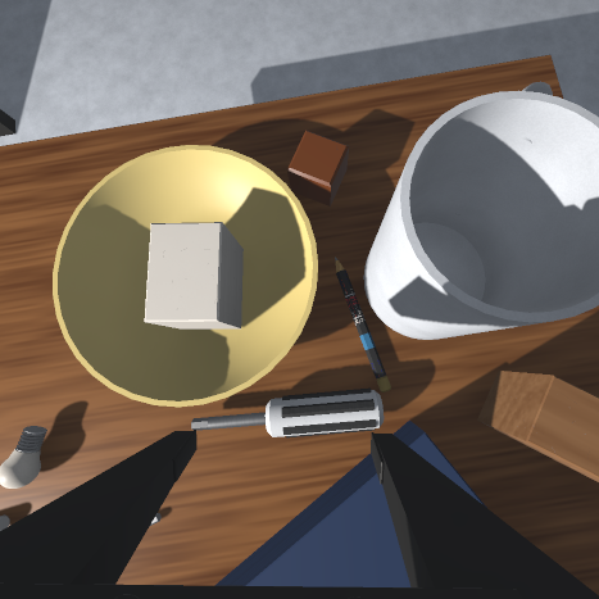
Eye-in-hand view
> From this vantage point, how far off is the screwdriver at (309, 414)?
182 mm
> Could you estimate how far the block at (194, 276) is from the camera?
172 mm
> how far away is the bowl at (118, 275) from the camera in this shot
219 mm
> Camera distance of the mug at (508, 218)?
167 mm
> Estimate the depth separation of the spot at (127, 178) relative to the spot at (218, 244).
36 mm
> Depth of the bulb at (23, 459) from the viewer?
199 mm
> I need to know which of the spot at (516, 98) and the pencil at (362, 327) is farther from the camera.
the pencil at (362, 327)
> Which is nearer in depth, the spot at (177, 345) or the spot at (503, 32)?
the spot at (177, 345)
